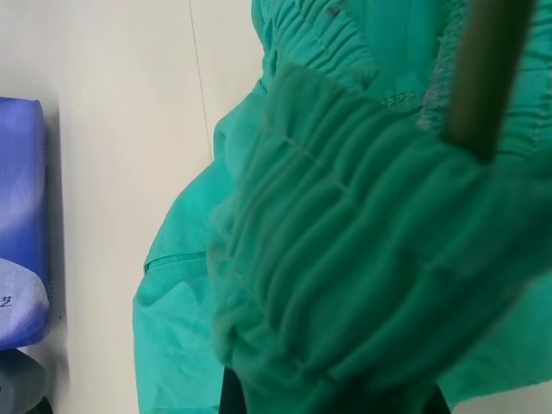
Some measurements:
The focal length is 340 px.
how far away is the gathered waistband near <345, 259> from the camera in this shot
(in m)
Roughly 0.073 m.
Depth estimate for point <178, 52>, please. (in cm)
Roughly 26.1 cm.
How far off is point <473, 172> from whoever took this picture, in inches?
Roughly 3.1 in.
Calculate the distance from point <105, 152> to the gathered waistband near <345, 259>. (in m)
Roughly 0.312 m.
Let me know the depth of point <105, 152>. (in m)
Roughly 0.321 m.
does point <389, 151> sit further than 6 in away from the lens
No.
